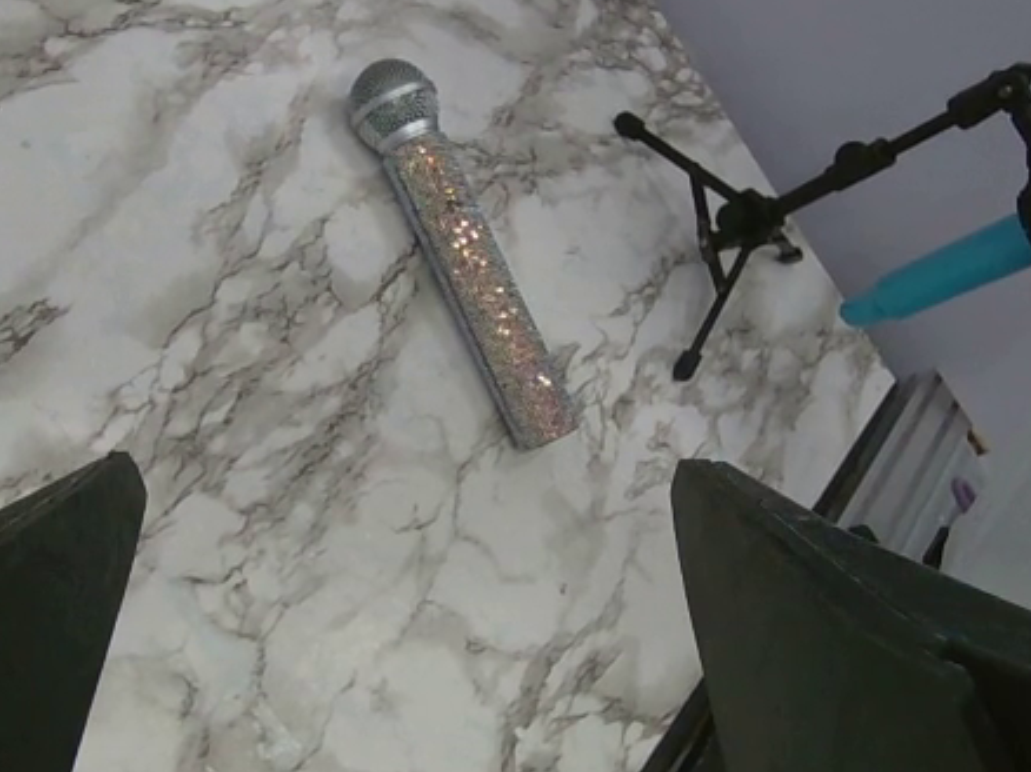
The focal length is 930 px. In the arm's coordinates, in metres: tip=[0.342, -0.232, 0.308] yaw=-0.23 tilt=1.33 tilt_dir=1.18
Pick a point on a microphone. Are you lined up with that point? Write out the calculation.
Microphone: pixel (394, 100)
Where the gripper would land, going straight down: (54, 655)
Offset right in the image ≈ 0.119 m
Offset up in the image ≈ 0.292 m
Image right, in the arm's axes = (cos(yaw), sin(yaw)) = (cos(-0.23), sin(-0.23)) = (0.974, -0.228)
Image up, in the arm's axes = (-sin(yaw), cos(yaw)) = (0.228, 0.974)
Move = offset right × image right + offset up × image up = 0.119 × (0.974, -0.228) + 0.292 × (0.228, 0.974) = (0.182, 0.257) m
New position = tip + move = (0.342, -0.232) + (0.182, 0.257) = (0.524, 0.025) m
Length of the move = √(0.182² + 0.257²) = 0.315 m
Lined up (within 0.02 m)? 0.315 ≥ 0.02, so no
